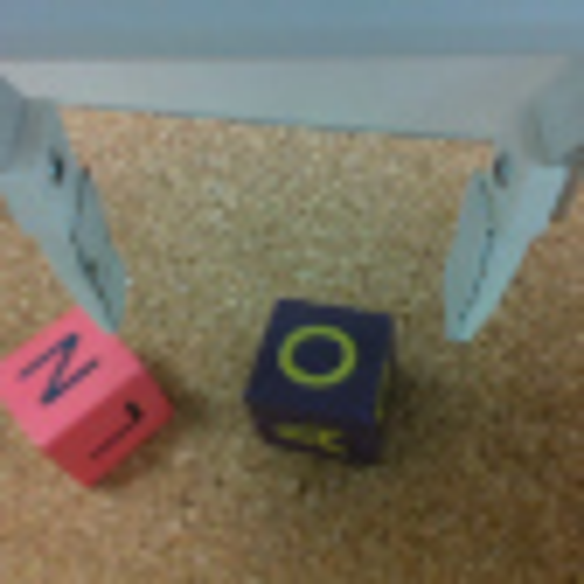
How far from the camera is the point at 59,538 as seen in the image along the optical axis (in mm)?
219

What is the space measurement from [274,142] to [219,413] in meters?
0.119

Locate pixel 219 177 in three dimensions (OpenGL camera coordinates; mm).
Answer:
(-32, 46, -291)

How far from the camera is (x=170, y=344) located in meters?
0.252

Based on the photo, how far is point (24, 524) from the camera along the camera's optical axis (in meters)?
0.223

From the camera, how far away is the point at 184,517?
217mm

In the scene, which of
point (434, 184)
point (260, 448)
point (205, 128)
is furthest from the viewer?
point (205, 128)

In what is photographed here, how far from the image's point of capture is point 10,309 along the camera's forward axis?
269 mm

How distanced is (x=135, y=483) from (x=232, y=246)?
9.2 cm

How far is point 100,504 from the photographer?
0.732ft

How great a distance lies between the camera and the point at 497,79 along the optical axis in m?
0.271

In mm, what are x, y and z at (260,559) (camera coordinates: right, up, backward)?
(-11, -75, -208)

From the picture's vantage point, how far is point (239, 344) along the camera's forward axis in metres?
0.248

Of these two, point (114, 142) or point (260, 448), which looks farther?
point (114, 142)

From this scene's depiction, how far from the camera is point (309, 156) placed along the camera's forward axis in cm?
29.0

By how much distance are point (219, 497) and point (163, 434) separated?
2.9cm

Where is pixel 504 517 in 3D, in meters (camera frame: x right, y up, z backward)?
(0.057, -0.063, -0.205)

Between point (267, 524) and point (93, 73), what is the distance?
0.677 ft

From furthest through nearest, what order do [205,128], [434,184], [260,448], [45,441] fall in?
[205,128]
[434,184]
[260,448]
[45,441]

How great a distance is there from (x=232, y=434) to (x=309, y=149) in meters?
0.122

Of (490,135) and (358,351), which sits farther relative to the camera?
(490,135)

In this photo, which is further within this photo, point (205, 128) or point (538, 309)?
point (205, 128)

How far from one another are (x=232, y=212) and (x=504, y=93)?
0.362 ft
